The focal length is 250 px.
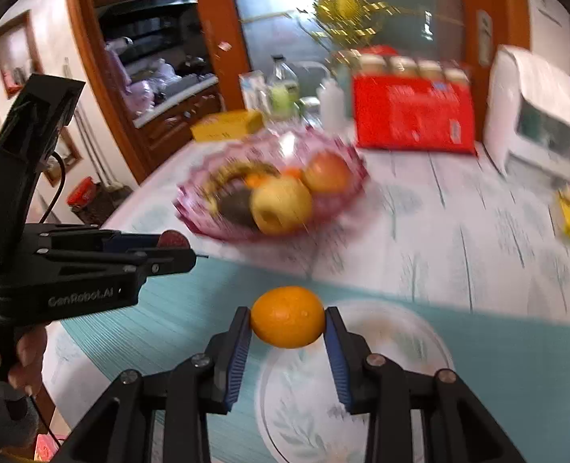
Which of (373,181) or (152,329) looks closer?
(152,329)

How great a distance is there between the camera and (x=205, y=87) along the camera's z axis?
153.8 cm

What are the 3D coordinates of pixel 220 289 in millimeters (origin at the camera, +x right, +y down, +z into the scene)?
(-82, 72, 295)

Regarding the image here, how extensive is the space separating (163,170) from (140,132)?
0.87 metres

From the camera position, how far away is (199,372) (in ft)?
0.21

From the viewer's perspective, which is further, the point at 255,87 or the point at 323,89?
the point at 255,87

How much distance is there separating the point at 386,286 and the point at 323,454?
196 mm

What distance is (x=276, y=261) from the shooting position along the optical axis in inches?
12.35

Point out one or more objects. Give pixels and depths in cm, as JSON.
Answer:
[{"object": "orange", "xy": [288, 316], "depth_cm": 10.3}]

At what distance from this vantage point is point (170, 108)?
51.32 inches

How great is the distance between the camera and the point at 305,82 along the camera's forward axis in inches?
22.18

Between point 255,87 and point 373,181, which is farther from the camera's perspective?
point 255,87

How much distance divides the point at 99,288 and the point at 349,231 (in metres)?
0.30

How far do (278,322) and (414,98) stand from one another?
0.49 metres

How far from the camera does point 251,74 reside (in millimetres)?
612

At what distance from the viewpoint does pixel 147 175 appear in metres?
1.20

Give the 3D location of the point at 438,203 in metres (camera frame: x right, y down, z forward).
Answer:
(0.250, -0.050, 0.343)

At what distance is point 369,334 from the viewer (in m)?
0.23
